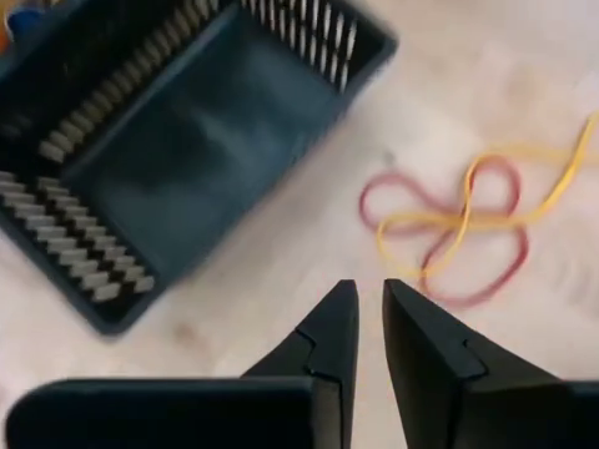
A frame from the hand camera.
Give me the depth of the surface at (525, 304). In centimetres, please. Answer in JSON.

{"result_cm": 19.2}

Give me the depth of the surface at (272, 81). In centimetres, please. Answer in JSON.

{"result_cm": 21.9}

Give me the depth of the surface at (273, 283). In centimetres, please. Answer in JSON.

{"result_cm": 20.5}

Give me the depth of the surface at (80, 186). In centimetres, please. Answer in JSON.

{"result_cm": 22.0}

Give me the depth of the surface at (553, 135). In centimetres, please. Answer in JSON.

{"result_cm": 20.3}

Give me the depth of the surface at (574, 92). In centimetres, please. Answer in JSON.

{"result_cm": 20.5}

